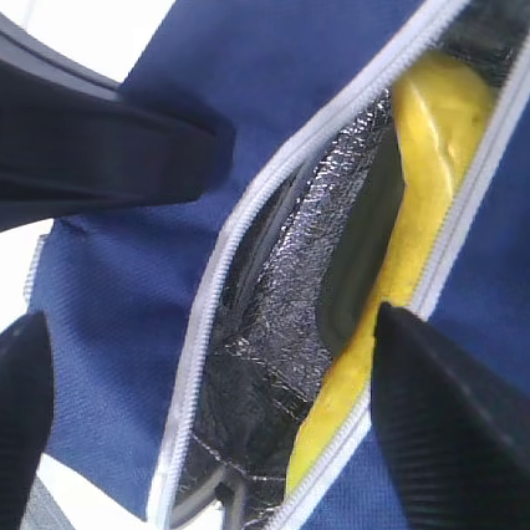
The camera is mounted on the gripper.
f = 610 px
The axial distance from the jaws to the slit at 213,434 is 12.2 centimetres.
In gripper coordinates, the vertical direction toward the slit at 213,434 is down.
